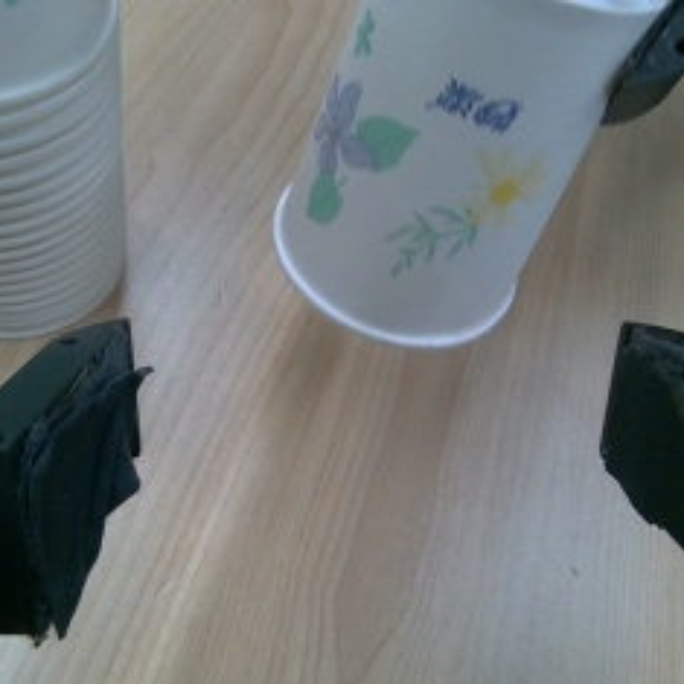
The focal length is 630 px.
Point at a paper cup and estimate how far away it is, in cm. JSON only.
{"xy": [470, 88], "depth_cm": 11.5}
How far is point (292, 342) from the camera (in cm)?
22.4
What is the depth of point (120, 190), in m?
0.192
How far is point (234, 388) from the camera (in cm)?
21.1
